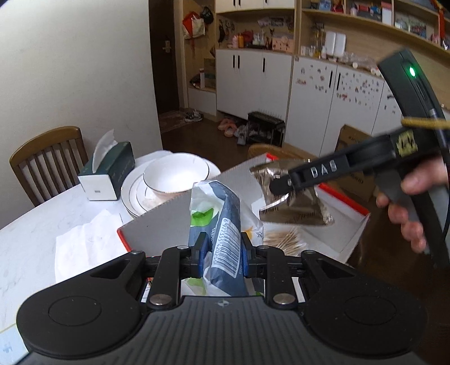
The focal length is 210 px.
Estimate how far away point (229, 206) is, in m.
0.131
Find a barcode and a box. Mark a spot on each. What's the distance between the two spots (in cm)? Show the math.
Barcode: at (227, 250), depth ≈ 10.6 cm
Box: at (102, 185), depth ≈ 40.0 cm
Gap across the image ≈ 26.3 cm
Depth gap = 40.0 - 10.6 = 29.4 cm
Distance = sqrt(gap across the image^2 + depth gap^2) = sqrt(26.3^2 + 29.4^2) = 39.4 cm
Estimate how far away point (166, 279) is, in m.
0.071
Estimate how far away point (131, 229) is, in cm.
24.8
